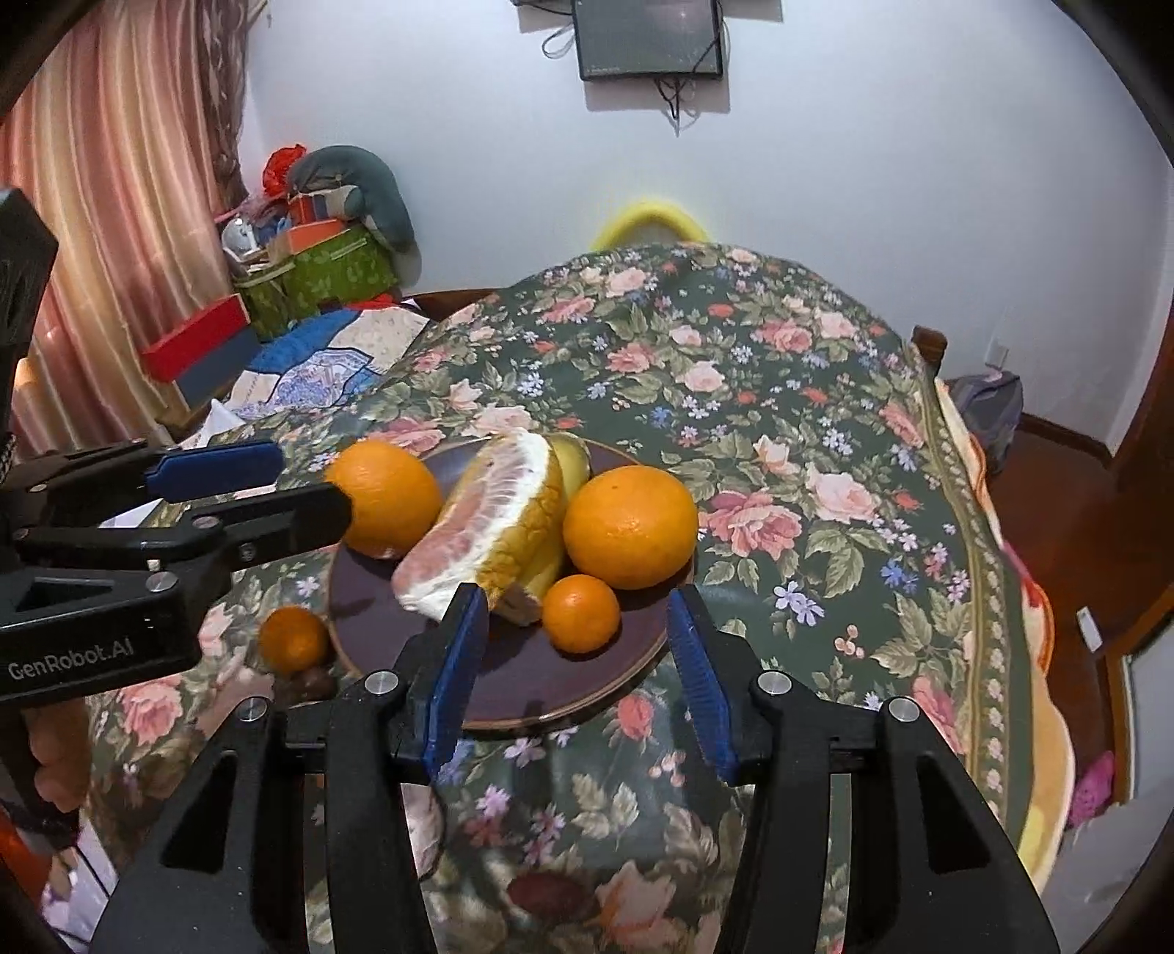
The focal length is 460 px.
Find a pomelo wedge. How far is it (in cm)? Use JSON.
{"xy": [478, 543], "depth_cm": 17.6}
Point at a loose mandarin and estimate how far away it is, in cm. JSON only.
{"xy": [293, 638], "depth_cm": 18.2}
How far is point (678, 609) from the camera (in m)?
0.108
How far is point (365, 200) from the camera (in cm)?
122.7
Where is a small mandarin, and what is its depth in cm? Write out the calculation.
Position in the image: (580, 613)
Edge pixels: (564, 577), (596, 652)
Size in the image = √((596 − 564)² + (652 − 577)²) = 82 px
Real size ≈ 3.5 cm
Distance from the camera = focal length × real size ÷ size in the image = 460 × 3.5 ÷ 82 = 19.6 cm
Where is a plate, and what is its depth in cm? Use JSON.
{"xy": [513, 704], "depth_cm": 16.8}
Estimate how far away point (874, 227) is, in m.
0.941
